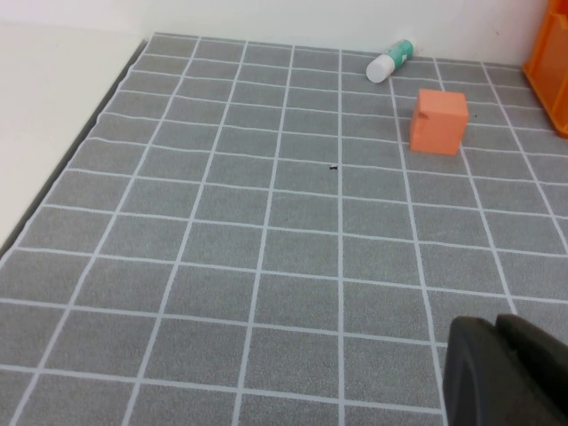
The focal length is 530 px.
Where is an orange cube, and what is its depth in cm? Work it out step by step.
Location: (440, 117)
Endpoints: (436, 152), (443, 91)
Span in pixels = sqrt((443 - 436)^2 + (152 - 91)^2) = 61 px
Physical span: about 4.8 cm
Distance = focal length * physical span / span in pixels = 530 * 4.8 / 61 = 41.7 cm
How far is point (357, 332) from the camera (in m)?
0.289
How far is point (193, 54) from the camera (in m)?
0.535
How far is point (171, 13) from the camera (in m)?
0.561
